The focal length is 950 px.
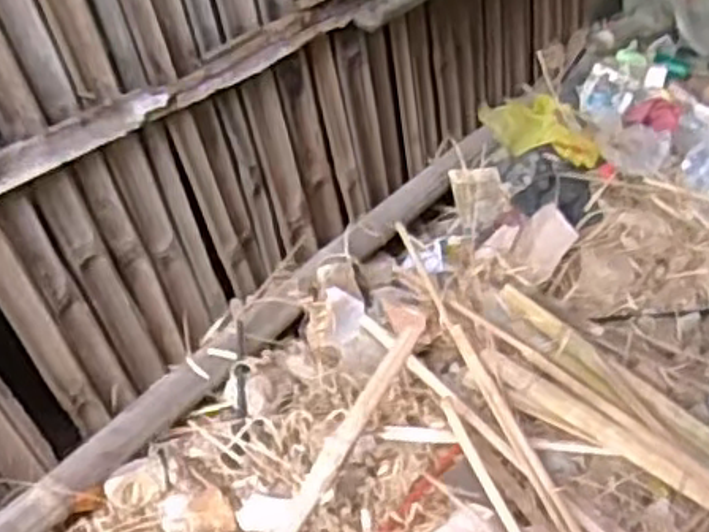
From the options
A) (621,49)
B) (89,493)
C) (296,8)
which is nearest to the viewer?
(89,493)

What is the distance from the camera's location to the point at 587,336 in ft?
3.477

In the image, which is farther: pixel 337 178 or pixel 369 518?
pixel 337 178

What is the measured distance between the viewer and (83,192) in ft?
3.062

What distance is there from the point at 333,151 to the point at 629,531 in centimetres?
57.1

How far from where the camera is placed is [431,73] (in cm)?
129.0

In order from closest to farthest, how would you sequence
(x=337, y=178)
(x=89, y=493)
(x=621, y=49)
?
(x=89, y=493) → (x=337, y=178) → (x=621, y=49)

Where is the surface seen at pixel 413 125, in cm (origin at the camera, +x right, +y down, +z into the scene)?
(8.1, -18.9, 129.3)

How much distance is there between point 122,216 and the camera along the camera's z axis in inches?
38.34

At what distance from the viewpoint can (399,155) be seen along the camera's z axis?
4.226 ft

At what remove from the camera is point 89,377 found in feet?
3.261

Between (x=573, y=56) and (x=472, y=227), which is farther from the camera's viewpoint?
(x=573, y=56)

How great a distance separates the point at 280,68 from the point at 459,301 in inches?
13.89

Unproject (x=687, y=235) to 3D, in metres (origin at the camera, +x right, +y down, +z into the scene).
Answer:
(0.425, -0.040, 1.183)

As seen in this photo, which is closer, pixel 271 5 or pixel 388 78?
pixel 271 5

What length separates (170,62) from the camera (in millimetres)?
956

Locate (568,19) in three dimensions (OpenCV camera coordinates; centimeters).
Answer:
(34.9, -40.0, 154.4)

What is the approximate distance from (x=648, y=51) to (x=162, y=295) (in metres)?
0.889

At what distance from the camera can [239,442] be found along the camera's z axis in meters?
0.997

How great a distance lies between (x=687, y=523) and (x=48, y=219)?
67.6 centimetres

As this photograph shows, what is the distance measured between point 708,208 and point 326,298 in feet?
1.711

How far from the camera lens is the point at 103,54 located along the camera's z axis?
908 millimetres

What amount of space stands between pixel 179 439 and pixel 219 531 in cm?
11.8
